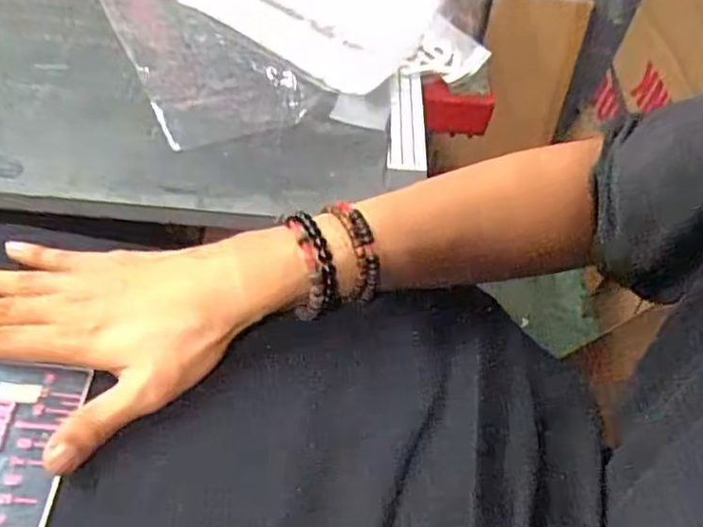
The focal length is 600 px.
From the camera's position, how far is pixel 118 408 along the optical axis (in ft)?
1.007

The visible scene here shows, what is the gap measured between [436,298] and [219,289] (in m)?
0.139

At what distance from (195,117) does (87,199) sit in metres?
0.114

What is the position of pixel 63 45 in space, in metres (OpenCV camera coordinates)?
(-0.259, -0.191, 0.556)

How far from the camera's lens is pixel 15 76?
0.534 m

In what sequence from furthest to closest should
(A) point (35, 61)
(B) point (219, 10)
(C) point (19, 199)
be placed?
(B) point (219, 10), (A) point (35, 61), (C) point (19, 199)

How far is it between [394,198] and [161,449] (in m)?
0.201

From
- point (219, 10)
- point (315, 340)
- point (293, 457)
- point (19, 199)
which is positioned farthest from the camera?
point (219, 10)

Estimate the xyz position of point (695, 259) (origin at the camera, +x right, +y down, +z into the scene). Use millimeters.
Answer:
(182, 0, 324)

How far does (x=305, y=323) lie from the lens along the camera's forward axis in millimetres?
362

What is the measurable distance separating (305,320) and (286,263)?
4.7cm

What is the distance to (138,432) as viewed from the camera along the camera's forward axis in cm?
31.2

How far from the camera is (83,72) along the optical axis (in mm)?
533

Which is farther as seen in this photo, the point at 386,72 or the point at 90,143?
the point at 386,72

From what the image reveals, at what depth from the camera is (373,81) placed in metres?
0.603

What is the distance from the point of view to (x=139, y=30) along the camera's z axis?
0.572m

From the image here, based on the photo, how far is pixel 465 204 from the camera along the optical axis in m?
0.378

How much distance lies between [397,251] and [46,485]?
0.766 feet

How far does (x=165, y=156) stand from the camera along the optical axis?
0.478 meters

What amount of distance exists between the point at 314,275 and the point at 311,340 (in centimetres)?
4.6

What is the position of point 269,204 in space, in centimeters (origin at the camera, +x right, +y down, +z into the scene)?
(-6.2, -4.2, 45.5)

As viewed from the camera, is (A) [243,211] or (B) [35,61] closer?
(A) [243,211]

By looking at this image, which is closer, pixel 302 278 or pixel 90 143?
pixel 302 278
